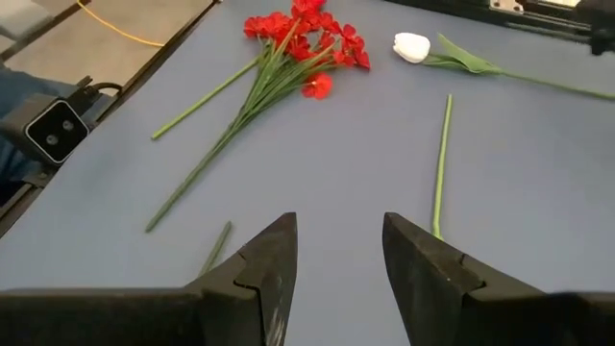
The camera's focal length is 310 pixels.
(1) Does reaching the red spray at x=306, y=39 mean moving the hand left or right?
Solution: Left
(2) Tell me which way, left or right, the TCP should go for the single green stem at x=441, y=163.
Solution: Right
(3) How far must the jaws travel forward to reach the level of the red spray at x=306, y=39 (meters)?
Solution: 0.317 m
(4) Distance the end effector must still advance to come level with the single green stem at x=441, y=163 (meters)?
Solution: 0.200 m
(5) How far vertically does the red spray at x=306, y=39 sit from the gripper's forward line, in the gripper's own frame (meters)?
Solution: Up 0.077 m
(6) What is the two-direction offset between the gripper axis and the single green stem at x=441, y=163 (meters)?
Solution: Right 0.120 m; down 0.044 m
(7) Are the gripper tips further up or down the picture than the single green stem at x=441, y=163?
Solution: Down
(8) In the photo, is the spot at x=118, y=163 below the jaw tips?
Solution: No
